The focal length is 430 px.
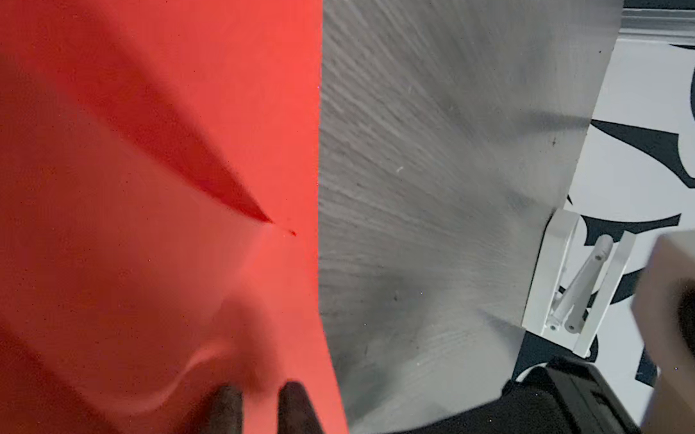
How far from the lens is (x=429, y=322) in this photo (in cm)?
23.8

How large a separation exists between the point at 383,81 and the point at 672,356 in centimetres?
8.7

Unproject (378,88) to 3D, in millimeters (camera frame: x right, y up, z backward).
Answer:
(8, 33, -119)

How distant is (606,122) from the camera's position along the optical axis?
75.5 cm

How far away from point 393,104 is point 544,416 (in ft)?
0.322

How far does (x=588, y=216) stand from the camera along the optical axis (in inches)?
29.65

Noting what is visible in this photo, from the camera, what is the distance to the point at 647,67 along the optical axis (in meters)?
0.742

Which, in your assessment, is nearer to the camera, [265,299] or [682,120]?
[265,299]

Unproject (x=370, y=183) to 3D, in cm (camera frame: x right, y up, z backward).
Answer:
(0.6, 1.0, -13.2)

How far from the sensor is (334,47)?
0.310ft

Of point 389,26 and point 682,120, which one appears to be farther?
point 682,120

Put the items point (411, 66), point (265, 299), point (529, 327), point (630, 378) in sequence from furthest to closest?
1. point (630, 378)
2. point (529, 327)
3. point (411, 66)
4. point (265, 299)

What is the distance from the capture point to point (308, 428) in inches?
3.23

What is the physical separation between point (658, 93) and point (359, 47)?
2.573ft

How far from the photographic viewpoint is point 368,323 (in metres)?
0.164

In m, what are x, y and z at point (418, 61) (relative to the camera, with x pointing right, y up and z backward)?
(0.021, 0.045, -0.136)

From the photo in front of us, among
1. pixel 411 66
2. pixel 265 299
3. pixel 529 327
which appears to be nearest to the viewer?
pixel 265 299

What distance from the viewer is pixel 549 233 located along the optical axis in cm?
57.2

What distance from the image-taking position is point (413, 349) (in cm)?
22.6

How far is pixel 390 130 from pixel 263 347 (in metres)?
0.069

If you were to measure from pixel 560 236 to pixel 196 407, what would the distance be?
550mm

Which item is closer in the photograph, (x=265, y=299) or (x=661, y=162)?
(x=265, y=299)

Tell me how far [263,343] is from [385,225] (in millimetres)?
65
